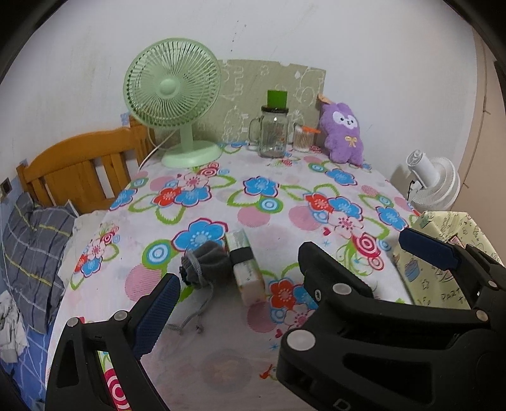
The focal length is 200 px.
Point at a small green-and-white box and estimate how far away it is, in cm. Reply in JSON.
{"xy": [247, 269], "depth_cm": 18.0}
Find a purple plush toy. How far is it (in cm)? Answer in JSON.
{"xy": [343, 133], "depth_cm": 49.1}
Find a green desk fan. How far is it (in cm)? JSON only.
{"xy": [174, 98], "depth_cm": 30.8}
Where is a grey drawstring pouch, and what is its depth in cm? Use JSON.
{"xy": [207, 264], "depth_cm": 20.4}
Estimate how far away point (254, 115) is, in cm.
55.7
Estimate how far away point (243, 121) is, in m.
0.566
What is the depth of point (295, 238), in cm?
28.5
